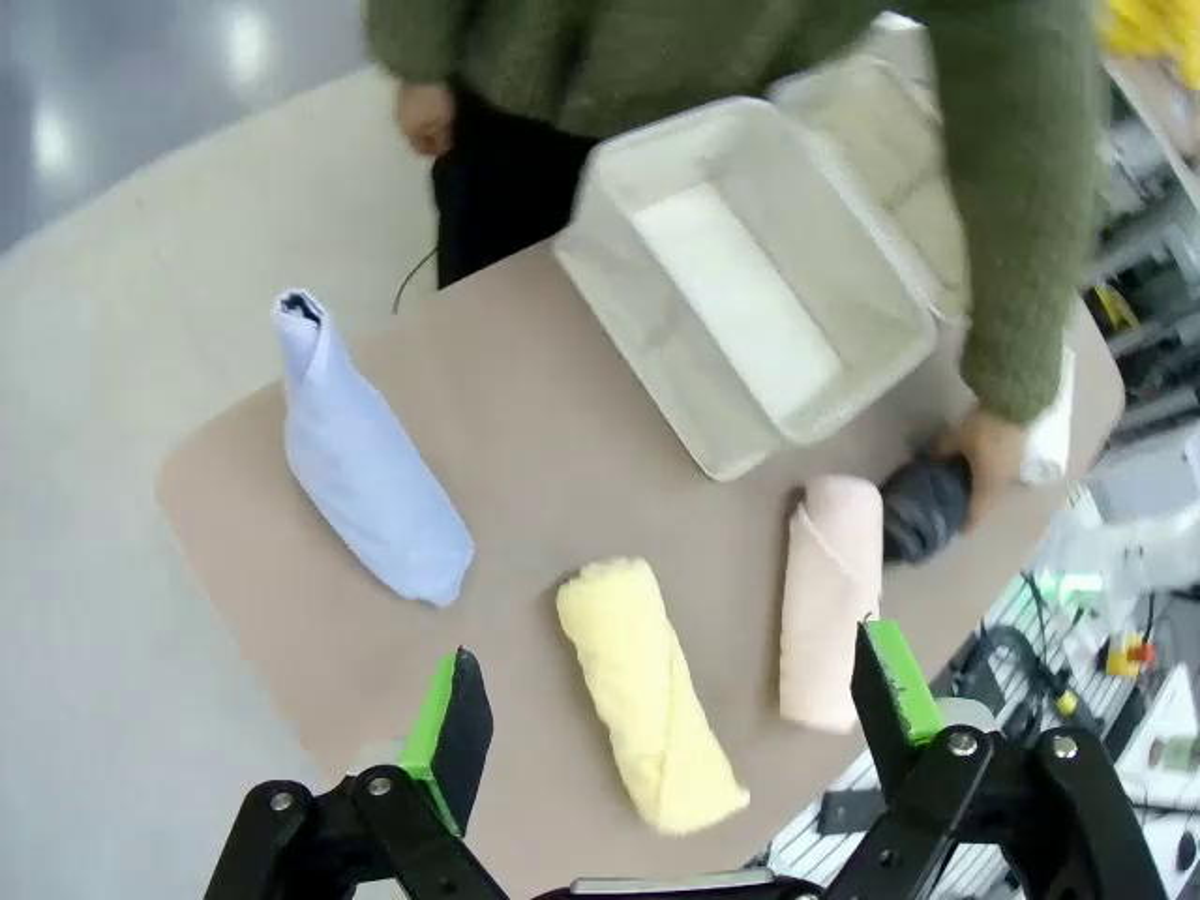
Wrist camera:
[request] On which side should I place a label so it sits over the periwinkle blue cone towel seen at (357, 464), right or left?
[reply] left
[request] Suppose the arm on whichever side of the frame is closer handles the periwinkle blue cone towel seen at (357, 464). Is that the left-side arm?
[reply] yes
